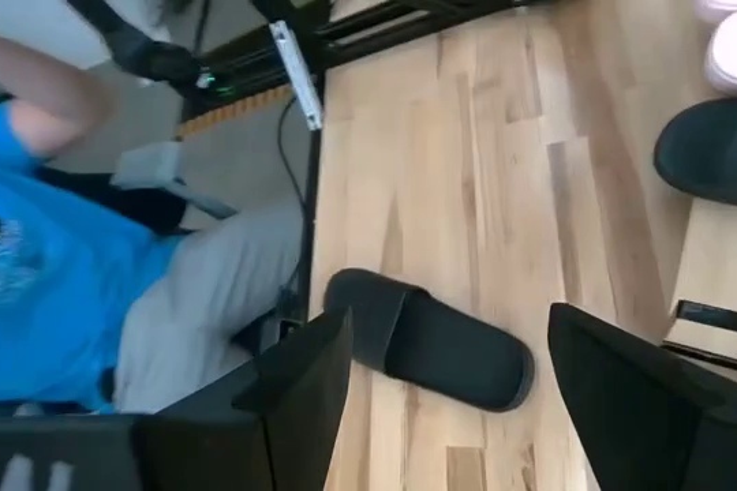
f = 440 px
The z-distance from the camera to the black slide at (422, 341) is 46 centimetres.
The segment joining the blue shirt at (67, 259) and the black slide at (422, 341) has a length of 81 centimetres.
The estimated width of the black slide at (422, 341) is 9 centimetres.
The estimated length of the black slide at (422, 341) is 25 centimetres.
